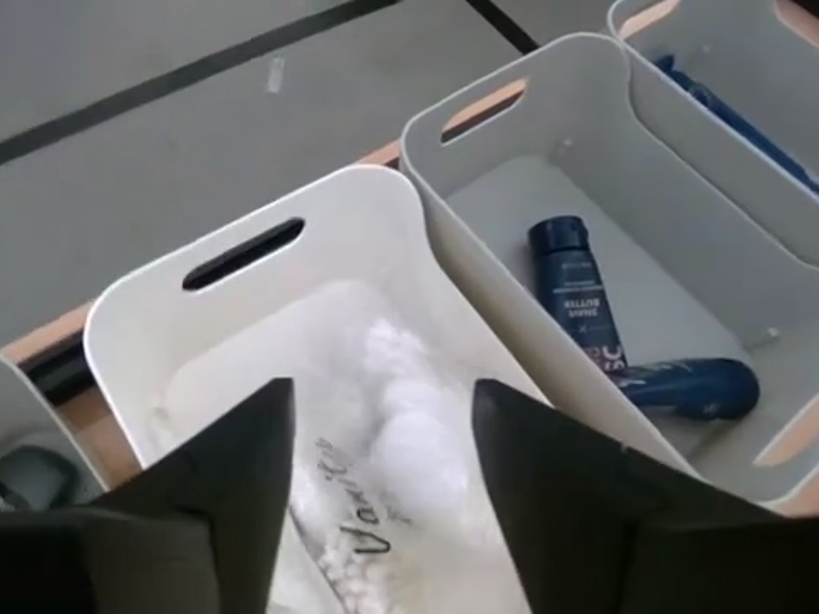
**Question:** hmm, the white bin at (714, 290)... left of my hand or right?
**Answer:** right

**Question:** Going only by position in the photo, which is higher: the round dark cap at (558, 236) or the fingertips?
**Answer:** the round dark cap at (558, 236)

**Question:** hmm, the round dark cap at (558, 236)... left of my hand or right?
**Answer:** right

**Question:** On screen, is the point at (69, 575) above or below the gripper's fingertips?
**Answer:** below

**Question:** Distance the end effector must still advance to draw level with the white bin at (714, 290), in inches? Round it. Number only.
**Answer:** 7

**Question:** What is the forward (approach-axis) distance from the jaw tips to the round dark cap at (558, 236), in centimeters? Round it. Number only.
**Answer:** 18

